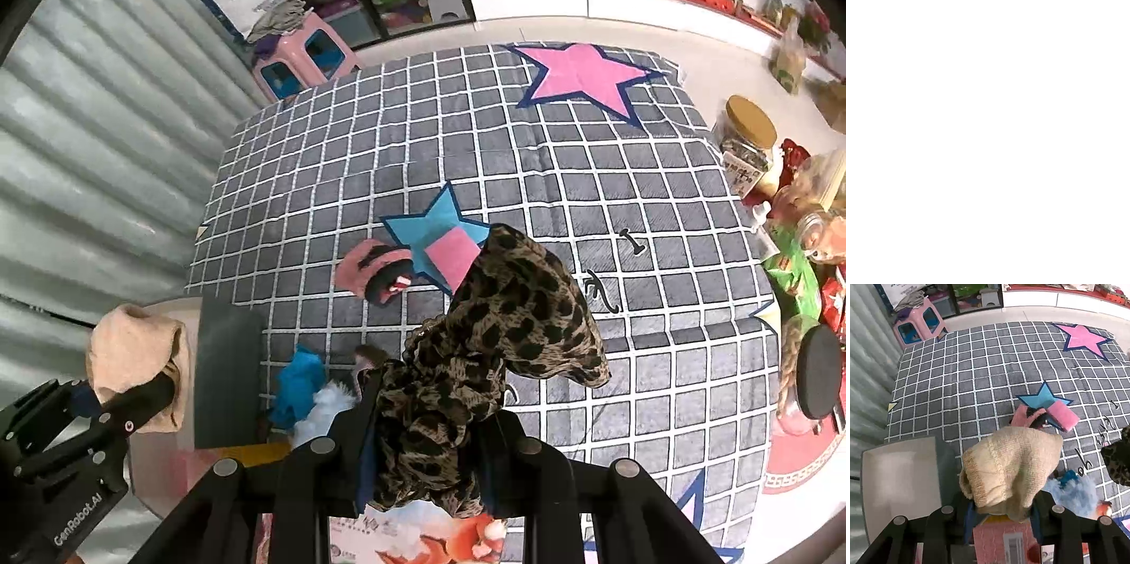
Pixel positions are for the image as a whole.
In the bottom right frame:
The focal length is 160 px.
the beige knit sock at <1008, 466> est. width	5.0 cm
